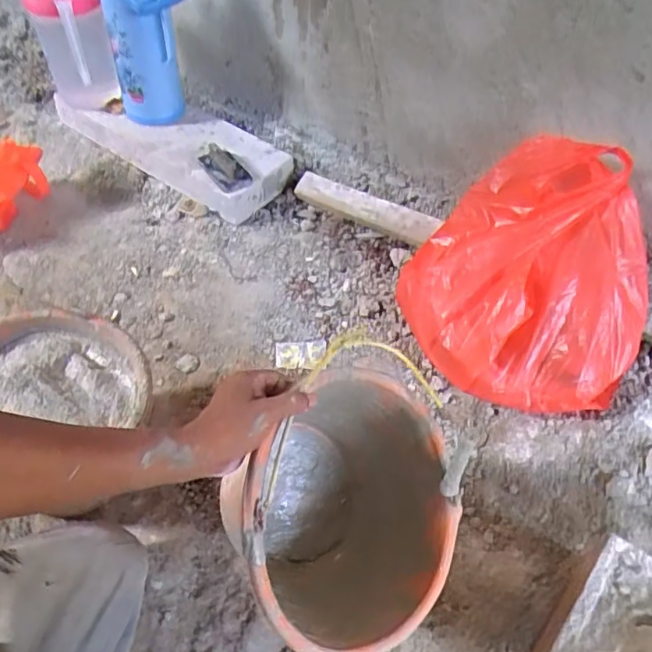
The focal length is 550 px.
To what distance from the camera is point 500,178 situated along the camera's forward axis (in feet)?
3.056

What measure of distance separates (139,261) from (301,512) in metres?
0.710

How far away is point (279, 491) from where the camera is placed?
28.91 inches

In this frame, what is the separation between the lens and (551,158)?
0.884m

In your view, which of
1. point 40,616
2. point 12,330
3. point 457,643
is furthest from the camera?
point 12,330

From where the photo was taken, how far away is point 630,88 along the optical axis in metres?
0.823

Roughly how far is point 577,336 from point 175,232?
90.1 cm

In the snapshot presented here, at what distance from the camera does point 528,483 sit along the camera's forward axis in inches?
32.07

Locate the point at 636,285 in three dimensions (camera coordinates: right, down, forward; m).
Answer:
(0.489, -0.064, 0.865)

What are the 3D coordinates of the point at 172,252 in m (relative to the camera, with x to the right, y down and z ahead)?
(-0.340, -0.164, 1.220)

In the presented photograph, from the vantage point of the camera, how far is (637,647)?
586mm

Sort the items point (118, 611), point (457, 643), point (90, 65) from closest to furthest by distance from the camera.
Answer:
point (118, 611)
point (457, 643)
point (90, 65)

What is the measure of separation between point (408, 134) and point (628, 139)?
0.518 m

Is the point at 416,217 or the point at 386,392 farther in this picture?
the point at 416,217

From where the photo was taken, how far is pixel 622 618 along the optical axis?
613 millimetres

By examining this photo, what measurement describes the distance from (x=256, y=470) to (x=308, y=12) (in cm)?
136.2

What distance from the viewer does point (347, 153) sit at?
138.3 cm

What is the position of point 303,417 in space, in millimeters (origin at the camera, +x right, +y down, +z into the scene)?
(-31, 127, 761)

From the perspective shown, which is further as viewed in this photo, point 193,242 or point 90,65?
point 90,65

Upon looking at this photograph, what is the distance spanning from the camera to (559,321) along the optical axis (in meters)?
0.810

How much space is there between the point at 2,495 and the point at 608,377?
80.6 cm

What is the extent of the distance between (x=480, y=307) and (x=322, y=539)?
1.345ft

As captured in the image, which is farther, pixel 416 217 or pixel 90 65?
pixel 90 65
